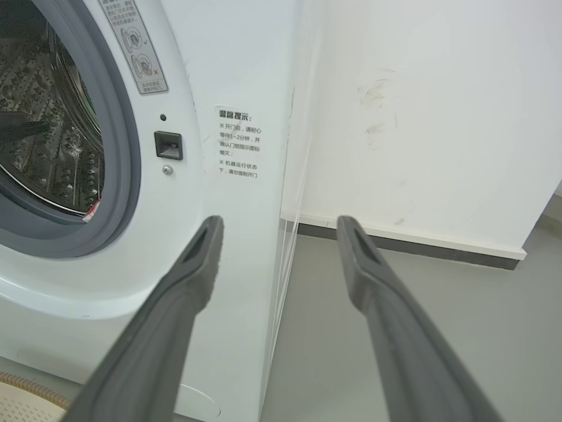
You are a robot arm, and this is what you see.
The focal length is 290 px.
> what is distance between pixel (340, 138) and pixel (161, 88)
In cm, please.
~64.4 centimetres
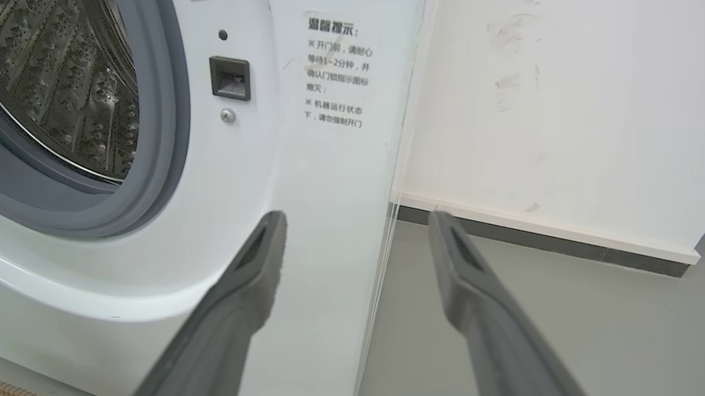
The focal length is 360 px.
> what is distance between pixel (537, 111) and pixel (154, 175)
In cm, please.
~71.0 centimetres
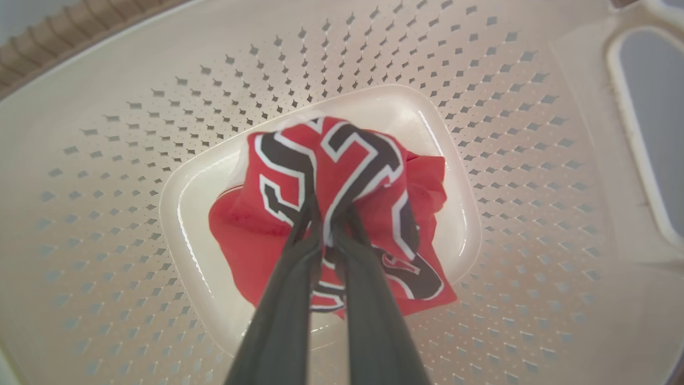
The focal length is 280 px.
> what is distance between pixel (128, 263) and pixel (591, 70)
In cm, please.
~28.6 centimetres
